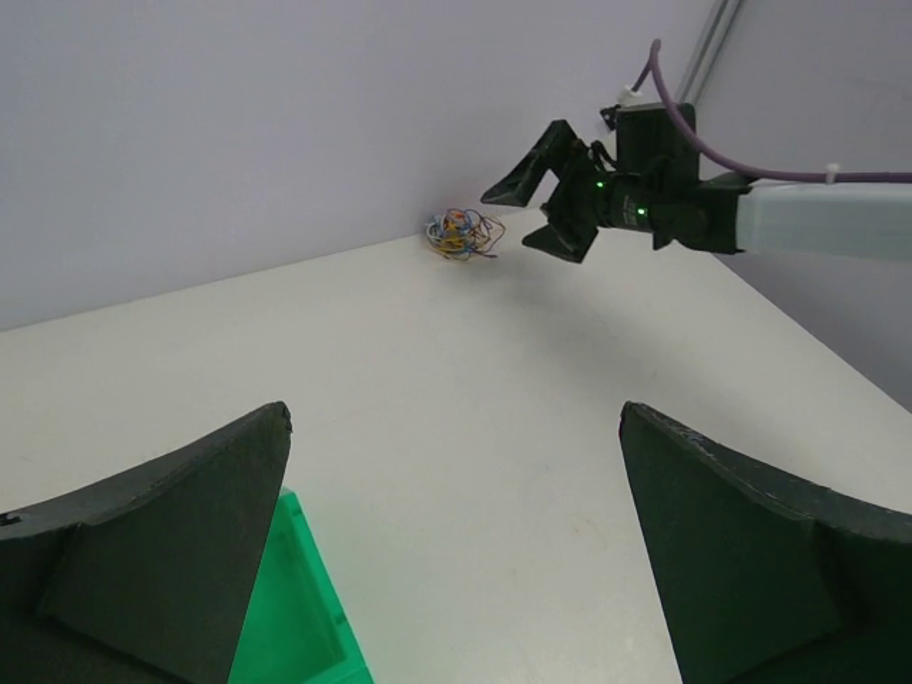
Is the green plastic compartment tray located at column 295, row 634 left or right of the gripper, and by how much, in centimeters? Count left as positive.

+12.6

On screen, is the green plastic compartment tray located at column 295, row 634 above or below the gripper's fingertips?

below

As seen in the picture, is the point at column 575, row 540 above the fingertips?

no

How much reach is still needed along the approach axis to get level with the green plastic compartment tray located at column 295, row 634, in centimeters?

2.1

